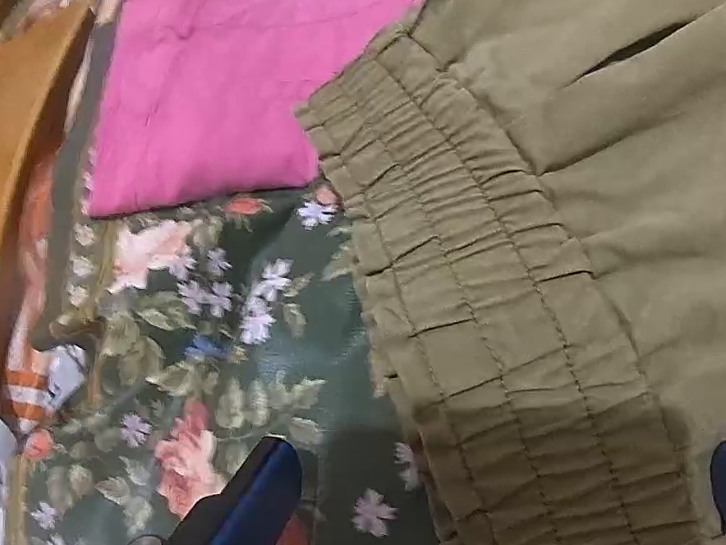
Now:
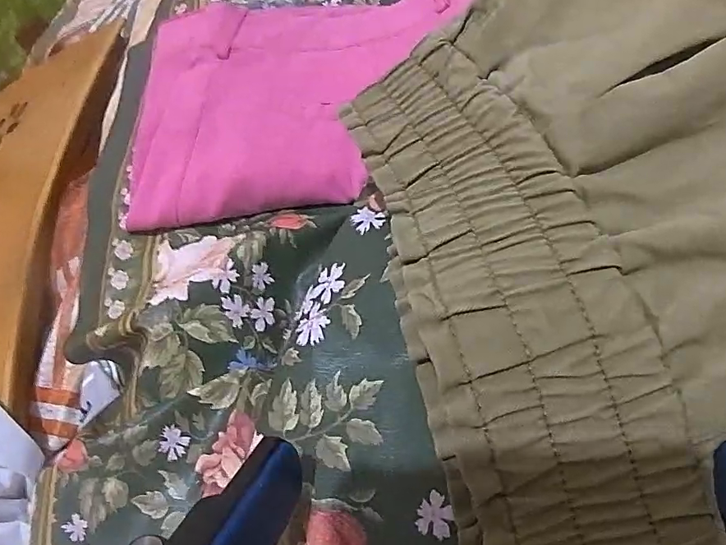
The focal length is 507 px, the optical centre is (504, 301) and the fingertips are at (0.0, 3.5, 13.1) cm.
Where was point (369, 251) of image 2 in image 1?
[315, 249]
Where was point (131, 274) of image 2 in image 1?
[93, 261]
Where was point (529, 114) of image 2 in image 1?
[490, 109]
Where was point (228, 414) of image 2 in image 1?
[185, 401]
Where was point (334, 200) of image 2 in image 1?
[290, 184]
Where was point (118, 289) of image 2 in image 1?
[80, 276]
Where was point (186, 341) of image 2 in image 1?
[145, 328]
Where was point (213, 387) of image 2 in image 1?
[171, 374]
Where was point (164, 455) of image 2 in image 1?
[125, 442]
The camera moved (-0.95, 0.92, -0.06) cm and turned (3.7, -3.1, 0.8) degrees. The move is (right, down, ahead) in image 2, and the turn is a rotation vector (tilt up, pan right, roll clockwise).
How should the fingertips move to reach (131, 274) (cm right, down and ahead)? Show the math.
Match in image 1: (93, 261)
Lens distortion: too large to triangulate
Depth by eye ~ 21.8 cm
Right of the camera ~ -20.1 cm
Down from the camera ~ -1.4 cm
Offset = (right, down, depth) - fingertips = (-20.1, -1.4, 21.8) - (0.0, 3.5, 13.1) = (-20.1, -4.9, 8.7) cm
Would closing now pinch that exact spot? no
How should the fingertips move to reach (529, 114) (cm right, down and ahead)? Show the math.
Match in image 1: (490, 109)
Lens distortion: small
Without the rotation = (490, 109) rotated by (-3.7, 3.1, -0.8) degrees = (515, 146)
Parallax in y = 146 - 114 = 32 px
Pixels from centre = 146 - 301 = -155 px
Depth = (focal length * move down - pixels from centre * move ahead) / parallax = (507 * 0.92 - (-155) * (-0.06)) / 32 = (466.44 - 9.3) / 32 = 457.14 / 32 = 14.3 cm
Right of the camera ~ 0.7 cm
Down from the camera ~ -5.5 cm
Offset = (right, down, depth) - fingertips = (0.7, -5.5, 14.3) - (0.0, 3.5, 13.1) = (0.7, -9.0, 1.2) cm
Would closing now pinch that exact spot? no
